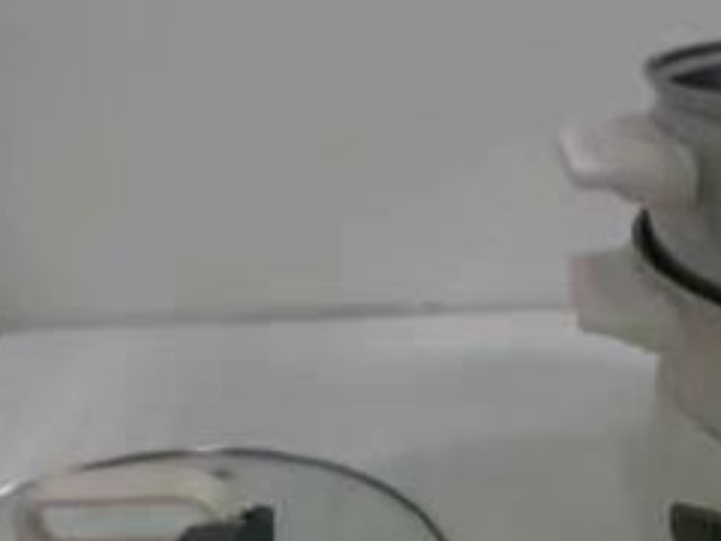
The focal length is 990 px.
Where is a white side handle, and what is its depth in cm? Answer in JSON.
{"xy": [626, 157], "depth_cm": 36.4}
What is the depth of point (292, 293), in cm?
75.6
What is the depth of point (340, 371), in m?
0.664
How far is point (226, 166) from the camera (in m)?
0.723
